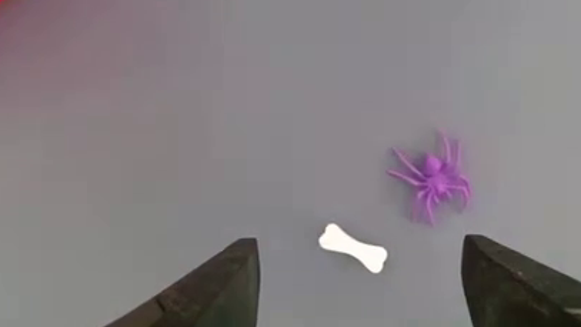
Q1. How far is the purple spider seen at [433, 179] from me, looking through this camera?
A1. 170 mm

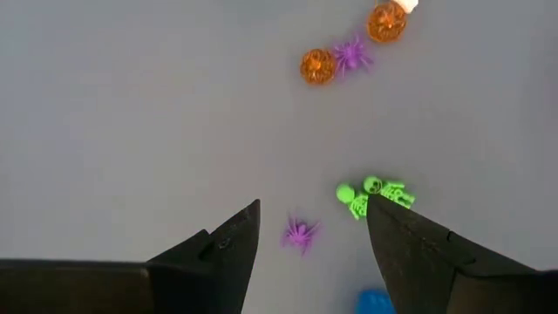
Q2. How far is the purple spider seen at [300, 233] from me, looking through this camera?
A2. 211 mm

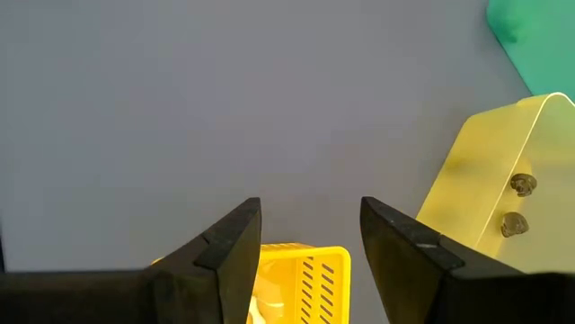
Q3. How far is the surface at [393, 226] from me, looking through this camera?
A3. 80 mm

